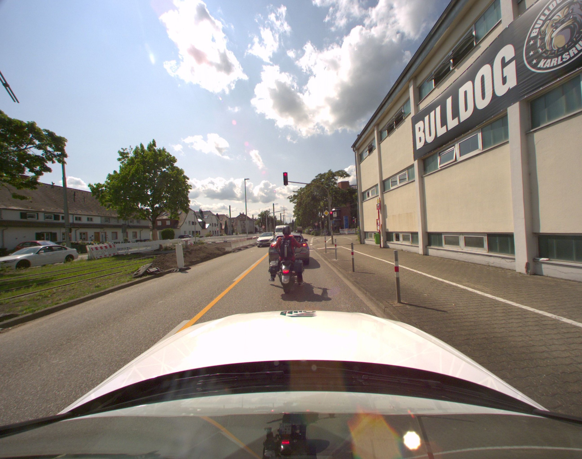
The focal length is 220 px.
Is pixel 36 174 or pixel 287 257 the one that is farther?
pixel 36 174

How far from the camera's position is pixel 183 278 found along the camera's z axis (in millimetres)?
7841

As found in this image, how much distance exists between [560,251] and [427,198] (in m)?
4.90

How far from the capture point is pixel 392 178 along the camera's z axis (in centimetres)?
1405

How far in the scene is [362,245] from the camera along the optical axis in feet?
52.4

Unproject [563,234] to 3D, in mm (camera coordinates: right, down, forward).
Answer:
(5934, 144, 4809)

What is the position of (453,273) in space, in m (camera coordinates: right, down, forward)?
(4.33, 1.22, 5.97)

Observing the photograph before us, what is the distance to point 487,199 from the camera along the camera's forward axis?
21.4 ft

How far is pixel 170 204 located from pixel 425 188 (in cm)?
2468

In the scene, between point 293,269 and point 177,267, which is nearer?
point 293,269

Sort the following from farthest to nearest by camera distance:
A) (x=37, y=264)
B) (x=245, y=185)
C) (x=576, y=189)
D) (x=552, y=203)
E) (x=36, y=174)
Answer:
(x=245, y=185) > (x=37, y=264) > (x=36, y=174) > (x=552, y=203) > (x=576, y=189)

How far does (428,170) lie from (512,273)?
528 centimetres

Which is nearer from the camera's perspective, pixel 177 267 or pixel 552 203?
pixel 552 203

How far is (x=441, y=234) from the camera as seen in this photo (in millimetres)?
8687

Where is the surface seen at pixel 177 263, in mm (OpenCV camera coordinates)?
(-5790, 1699, 10674)

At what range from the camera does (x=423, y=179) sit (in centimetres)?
965

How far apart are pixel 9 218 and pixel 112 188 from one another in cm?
1874

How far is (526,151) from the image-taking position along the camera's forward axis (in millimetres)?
5364

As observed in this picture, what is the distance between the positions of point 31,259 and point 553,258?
76.8 ft

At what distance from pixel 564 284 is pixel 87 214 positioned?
50.2 m

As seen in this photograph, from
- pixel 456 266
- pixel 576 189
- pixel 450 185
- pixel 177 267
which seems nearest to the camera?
pixel 576 189

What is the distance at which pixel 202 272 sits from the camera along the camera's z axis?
889 centimetres

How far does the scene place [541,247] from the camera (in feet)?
17.4
